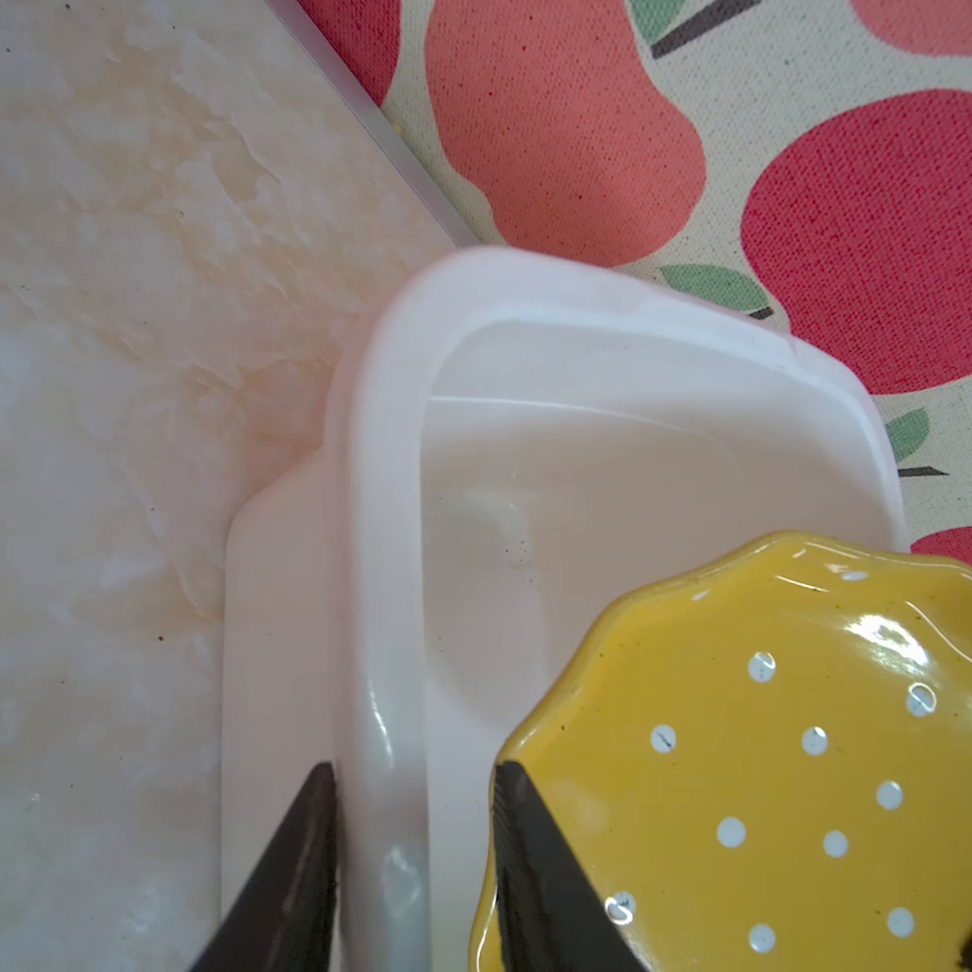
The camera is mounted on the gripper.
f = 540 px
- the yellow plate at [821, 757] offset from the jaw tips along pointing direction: 0.038 m
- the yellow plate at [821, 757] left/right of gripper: right
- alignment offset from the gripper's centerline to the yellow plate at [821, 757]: right 0.110 m; down 0.043 m
